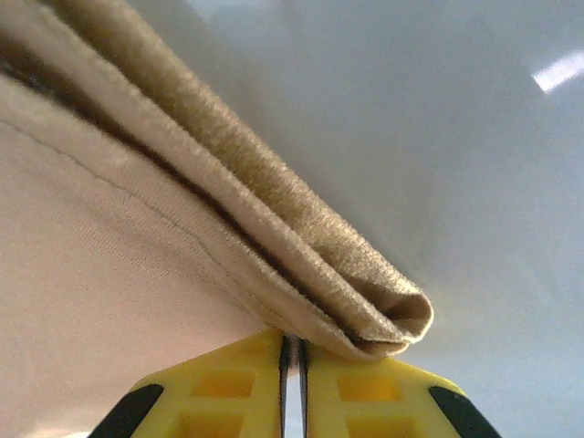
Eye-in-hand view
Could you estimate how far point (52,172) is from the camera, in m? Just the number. 0.06
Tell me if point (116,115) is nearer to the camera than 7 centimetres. yes
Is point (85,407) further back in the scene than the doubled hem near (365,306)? yes
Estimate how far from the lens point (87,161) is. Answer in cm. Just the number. 6
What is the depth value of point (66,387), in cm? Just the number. 13
